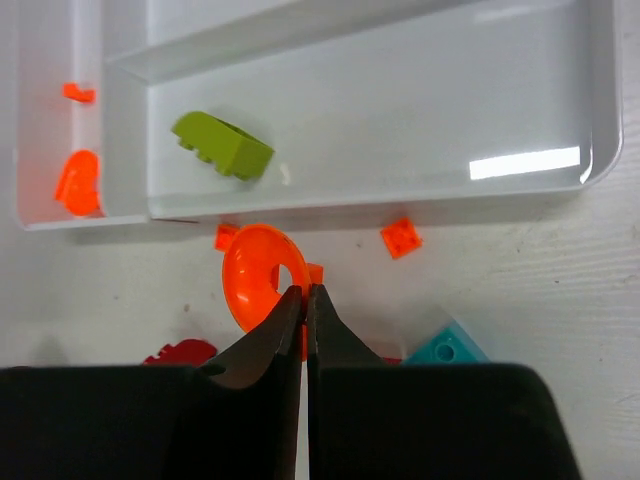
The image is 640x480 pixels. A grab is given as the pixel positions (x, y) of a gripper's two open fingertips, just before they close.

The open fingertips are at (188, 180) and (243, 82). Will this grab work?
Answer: Yes

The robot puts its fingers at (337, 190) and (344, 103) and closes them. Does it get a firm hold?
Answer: No

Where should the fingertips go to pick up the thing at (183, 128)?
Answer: [[218, 182], [251, 112]]

